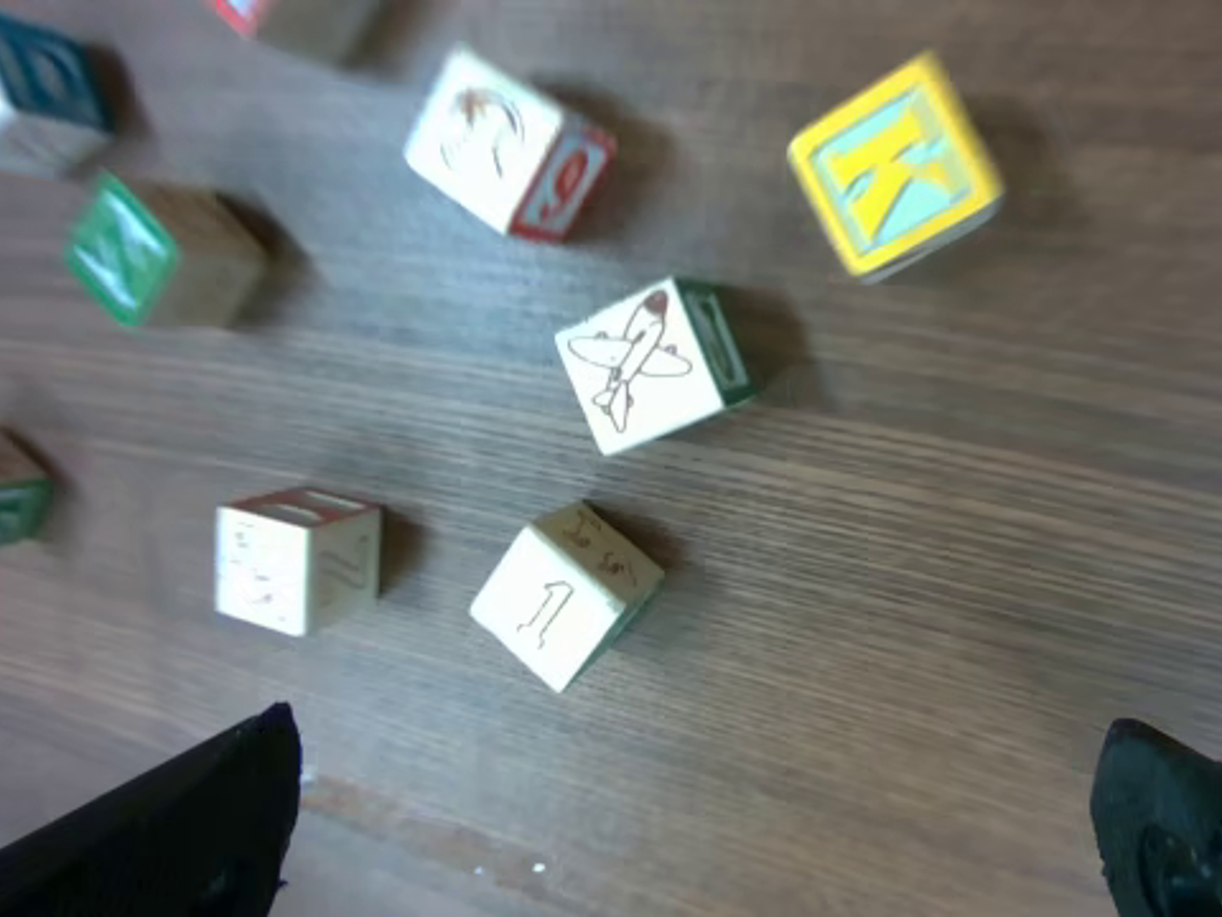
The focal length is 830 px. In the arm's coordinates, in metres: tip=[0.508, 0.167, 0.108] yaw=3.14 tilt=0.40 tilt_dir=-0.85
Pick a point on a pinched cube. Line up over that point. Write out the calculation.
Pinched cube: pixel (571, 584)
Spot straight below the gripper: (823, 537)
Offset right in the image ≈ -0.055 m
Offset up in the image ≈ -0.008 m
Image right, in the arm's axes = (cos(yaw), sin(yaw)) = (cos(3.14), sin(3.14)) = (-1.000, 0.002)
Image up, in the arm's axes = (-sin(yaw), cos(yaw)) = (-0.002, -1.000)
Move = offset right * image right + offset up * image up = -0.055 * (-1.000, 0.002) + (-0.008) * (-0.002, -1.000) = (0.055, 0.008) m
New position = tip + move = (0.508, 0.167) + (0.055, 0.008) = (0.563, 0.175) m
Length of the move = sqrt(0.055^2 + 0.008^2) = 0.056 m
Lined up already (within 0.02 m)? 0.056 >= 0.02, so no
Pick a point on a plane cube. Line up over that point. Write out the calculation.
Plane cube: pixel (650, 355)
Spot straight below the gripper: (823, 537)
Offset right in the image ≈ -0.034 m
Offset up in the image ≈ 0.045 m
Image right, in the arm's axes = (cos(yaw), sin(yaw)) = (cos(3.14), sin(3.14)) = (-1.000, 0.002)
Image up, in the arm's axes = (-sin(yaw), cos(yaw)) = (-0.002, -1.000)
Move = offset right * image right + offset up * image up = -0.034 * (-1.000, 0.002) + 0.045 * (-0.002, -1.000) = (0.034, -0.045) m
New position = tip + move = (0.508, 0.167) + (0.034, -0.045) = (0.542, 0.122) m
Length of the move = sqrt(0.034^2 + (-0.045)^2) = 0.056 m
Lined up already (within 0.02 m)? 0.056 >= 0.02, so no
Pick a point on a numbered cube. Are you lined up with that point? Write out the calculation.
Numbered cube: pixel (505, 151)
Spot straight below the gripper: (823, 537)
Offset right in the image ≈ -0.068 m
Offset up in the image ≈ 0.090 m
Image right, in the arm's axes = (cos(yaw), sin(yaw)) = (cos(3.14), sin(3.14)) = (-1.000, 0.002)
Image up, in the arm's axes = (-sin(yaw), cos(yaw)) = (-0.002, -1.000)
Move = offset right * image right + offset up * image up = -0.068 * (-1.000, 0.002) + 0.090 * (-0.002, -1.000) = (0.068, -0.090) m
New position = tip + move = (0.508, 0.167) + (0.068, -0.090) = (0.576, 0.077) m
Length of the move = sqrt(0.068^2 + (-0.090)^2) = 0.113 m
Lined up (within 0.02 m)? 0.113 >= 0.02, so no
